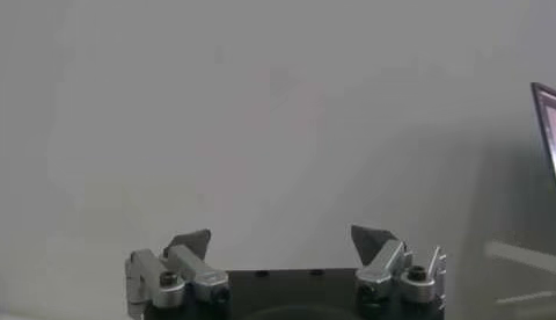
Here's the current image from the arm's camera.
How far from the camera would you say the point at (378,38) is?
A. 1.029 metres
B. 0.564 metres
B
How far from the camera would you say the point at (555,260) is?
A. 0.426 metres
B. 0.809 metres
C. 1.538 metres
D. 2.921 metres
A
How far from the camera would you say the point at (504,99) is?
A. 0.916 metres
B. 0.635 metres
B
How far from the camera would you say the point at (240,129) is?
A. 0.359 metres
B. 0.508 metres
B
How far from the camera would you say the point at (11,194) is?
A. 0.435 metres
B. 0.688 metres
A
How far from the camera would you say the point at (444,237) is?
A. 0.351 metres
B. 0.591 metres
B
